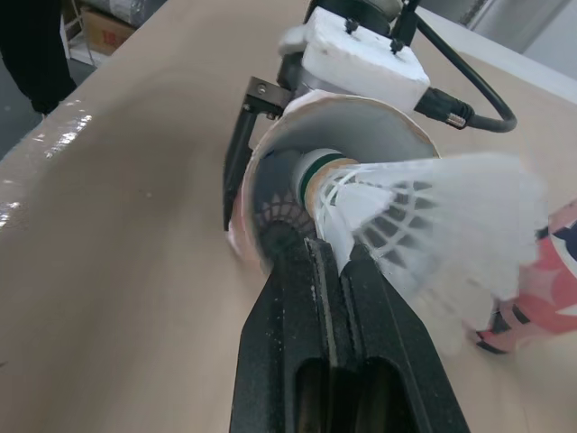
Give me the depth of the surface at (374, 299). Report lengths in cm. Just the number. 6.6
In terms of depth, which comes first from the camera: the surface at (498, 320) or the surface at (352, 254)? surface at (352, 254)
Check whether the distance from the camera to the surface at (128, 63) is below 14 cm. no
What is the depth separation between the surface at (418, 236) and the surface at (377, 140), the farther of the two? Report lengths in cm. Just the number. 3.7
